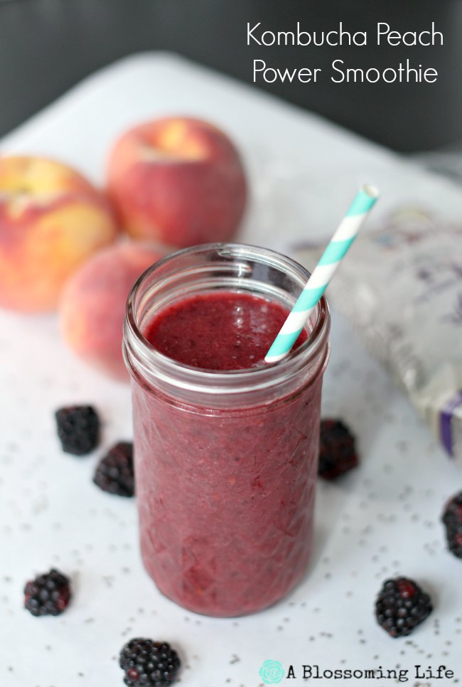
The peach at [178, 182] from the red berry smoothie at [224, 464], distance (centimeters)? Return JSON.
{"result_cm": 21.8}
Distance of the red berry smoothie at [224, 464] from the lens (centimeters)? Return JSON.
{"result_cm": 48.9}
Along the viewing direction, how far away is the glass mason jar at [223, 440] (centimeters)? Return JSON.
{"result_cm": 48.2}
